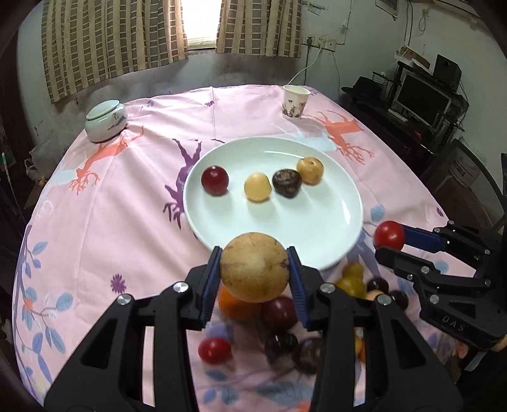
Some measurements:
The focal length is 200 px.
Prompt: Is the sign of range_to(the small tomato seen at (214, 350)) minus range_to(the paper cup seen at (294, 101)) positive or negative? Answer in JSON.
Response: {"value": "negative"}

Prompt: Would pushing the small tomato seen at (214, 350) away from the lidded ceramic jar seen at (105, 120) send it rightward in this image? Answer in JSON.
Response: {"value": "yes"}

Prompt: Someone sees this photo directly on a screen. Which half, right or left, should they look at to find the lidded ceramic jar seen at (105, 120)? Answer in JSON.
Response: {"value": "left"}

